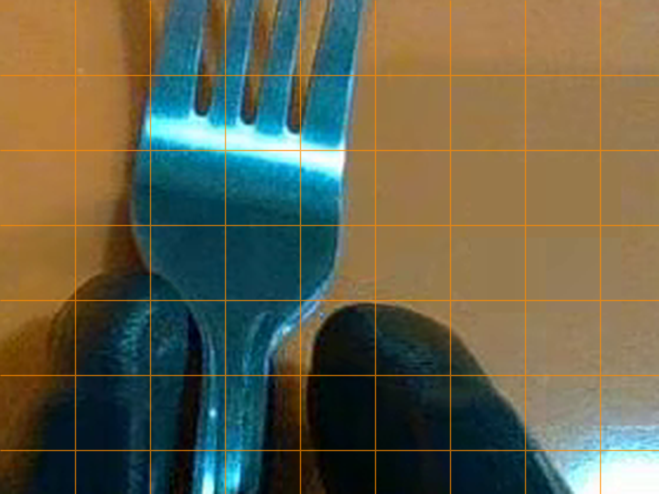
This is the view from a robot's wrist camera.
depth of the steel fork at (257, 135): 113 mm
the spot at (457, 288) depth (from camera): 117 mm
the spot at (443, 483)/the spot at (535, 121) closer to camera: the spot at (443, 483)
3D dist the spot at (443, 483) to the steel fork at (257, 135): 54 mm
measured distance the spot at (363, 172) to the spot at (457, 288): 18 mm
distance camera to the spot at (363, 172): 117 mm
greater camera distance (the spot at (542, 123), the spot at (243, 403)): the spot at (542, 123)
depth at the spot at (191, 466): 93 mm
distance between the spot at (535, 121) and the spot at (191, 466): 64 mm
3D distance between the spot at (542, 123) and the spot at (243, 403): 56 mm
